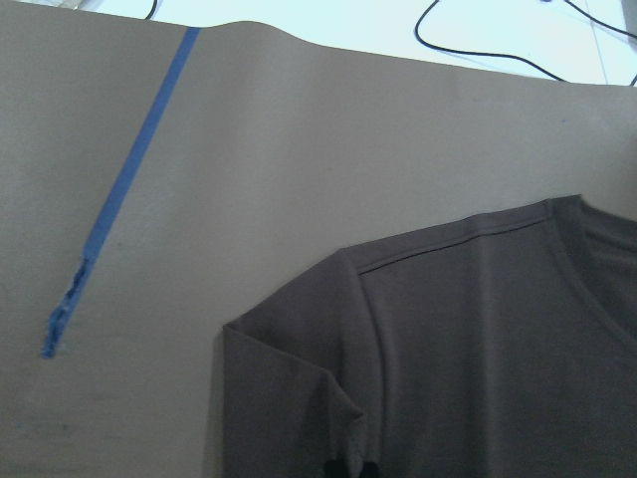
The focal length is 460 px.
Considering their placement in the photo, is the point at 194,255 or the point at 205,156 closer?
the point at 194,255

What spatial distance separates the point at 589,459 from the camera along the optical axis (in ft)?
0.719

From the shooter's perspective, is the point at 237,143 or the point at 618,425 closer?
the point at 618,425

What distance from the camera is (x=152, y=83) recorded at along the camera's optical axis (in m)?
0.323

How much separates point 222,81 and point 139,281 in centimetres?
15.9

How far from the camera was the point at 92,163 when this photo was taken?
0.936ft

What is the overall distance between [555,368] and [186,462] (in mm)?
188

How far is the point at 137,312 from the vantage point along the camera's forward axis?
240mm

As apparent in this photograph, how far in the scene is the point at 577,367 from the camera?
9.52 inches

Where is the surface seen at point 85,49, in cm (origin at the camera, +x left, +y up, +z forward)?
(17.0, 14.0, 33.6)

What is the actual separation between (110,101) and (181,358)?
0.617ft

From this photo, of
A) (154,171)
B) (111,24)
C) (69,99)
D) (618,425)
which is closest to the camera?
(618,425)

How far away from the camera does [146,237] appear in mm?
262

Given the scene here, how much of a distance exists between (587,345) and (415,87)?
0.205m

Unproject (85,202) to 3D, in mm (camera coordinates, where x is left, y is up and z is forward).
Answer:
(137, 23, 271)

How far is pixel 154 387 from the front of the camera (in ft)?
0.730

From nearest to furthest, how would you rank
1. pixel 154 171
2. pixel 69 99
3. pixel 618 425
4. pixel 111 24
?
pixel 618 425 → pixel 154 171 → pixel 69 99 → pixel 111 24

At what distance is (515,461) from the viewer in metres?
0.216

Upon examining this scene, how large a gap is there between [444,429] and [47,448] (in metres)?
0.182

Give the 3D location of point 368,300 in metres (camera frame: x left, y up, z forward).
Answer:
(-0.027, -0.032, 0.253)

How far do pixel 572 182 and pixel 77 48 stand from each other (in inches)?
14.14

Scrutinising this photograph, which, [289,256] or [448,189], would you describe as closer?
[289,256]

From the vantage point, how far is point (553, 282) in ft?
0.873
